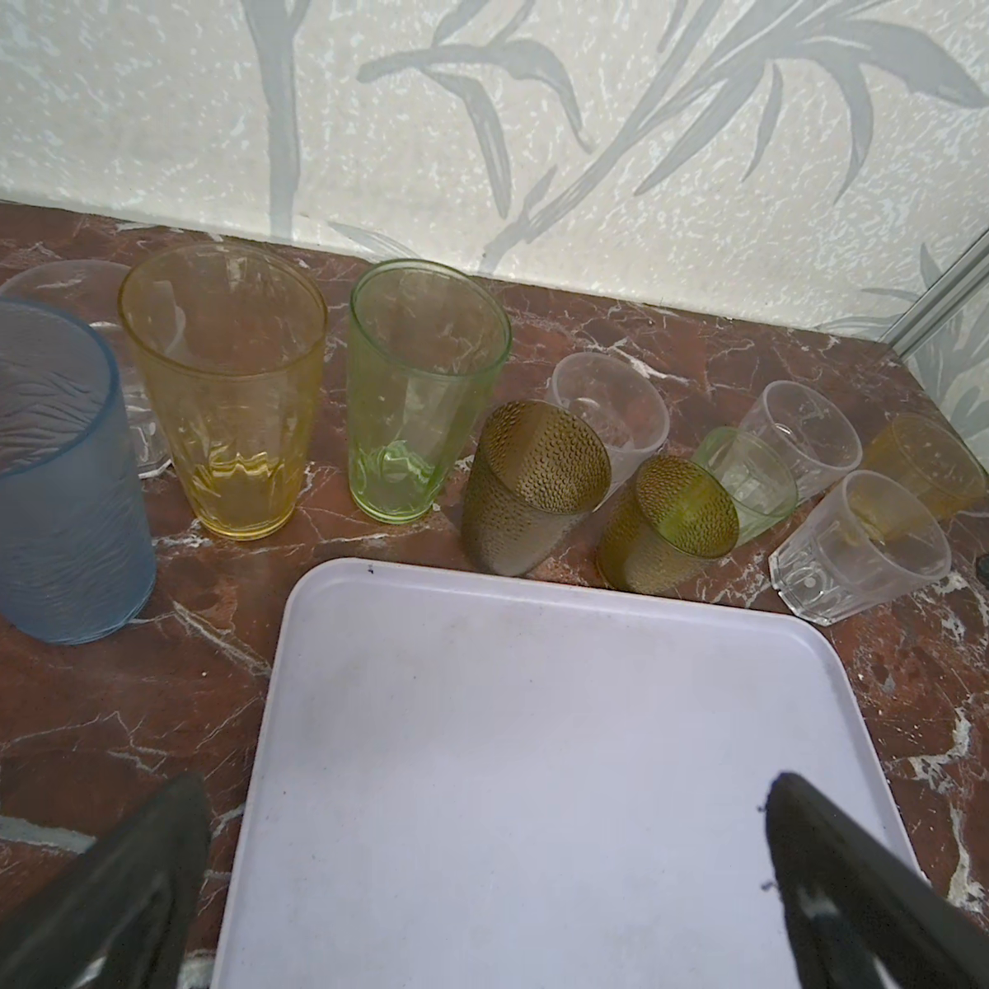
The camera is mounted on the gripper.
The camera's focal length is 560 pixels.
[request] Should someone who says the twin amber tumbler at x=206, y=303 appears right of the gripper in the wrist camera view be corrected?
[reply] yes
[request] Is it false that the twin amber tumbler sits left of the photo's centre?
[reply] no
